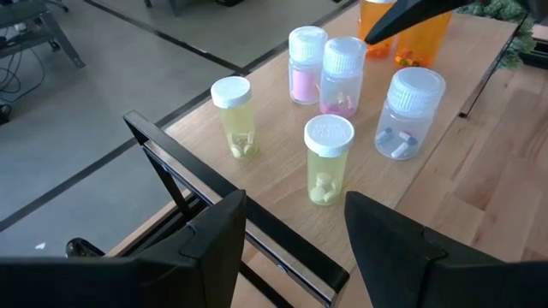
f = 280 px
How much higher or lower than the tool line is the orange bottle at (419, 39), as seen by the wrist camera? In millimetres, please. No need to be exact. Format: JSON Count down as positive. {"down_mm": -71}
In the image from the wrist camera, what shift lines the gripper up on the white cap at (328, 129)? In millimetres, please. No need to be exact. Format: JSON Positive means right and down. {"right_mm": 18, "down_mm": -18}
Going 90 mm along the direction the fingers point: short of the white cap at (328, 129) still? Format: JSON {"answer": false}
can u tell if the orange bottle at (419, 39) is left or right of gripper
Format: JSON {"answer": "right"}
How far does the arm still need to advance before the fingertips are even with the orange bottle at (419, 39)? In millimetres, please. No need to be exact. Format: JSON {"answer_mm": 195}
